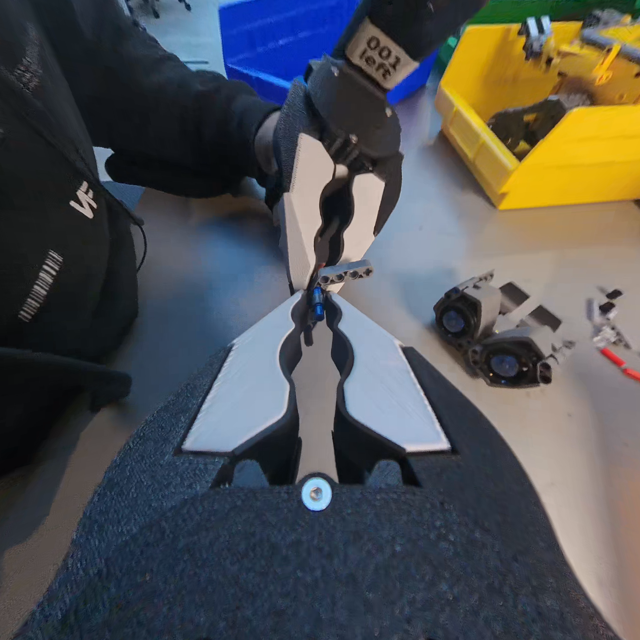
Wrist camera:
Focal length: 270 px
What is the depth value of the blue bin @ 277,41? Measure in cm. Use a full sentence. Answer: The blue bin @ 277,41 sits 42.5 centimeters from the camera.
i need the depth for the spot at pixel 256,361
Measure in cm. Use a full sentence. Answer: The camera is separated from the spot at pixel 256,361 by 8.8 centimeters.
How much more remote from the camera is the yellow bin @ 589,155 than the blue pin @ 317,304? Measure in cm. Use a full sentence. Answer: How much farther the yellow bin @ 589,155 is than the blue pin @ 317,304 from the camera: 10.8 centimeters.
Does the spot at pixel 449,66 lie farther from the camera than the spot at pixel 279,417? Answer: yes
The spot at pixel 345,256 or the spot at pixel 548,110: which one is farther away from the camera? Use a full sentence. Answer: Checking the spot at pixel 345,256 against the spot at pixel 548,110, the farther from the camera turns out to be the spot at pixel 548,110.
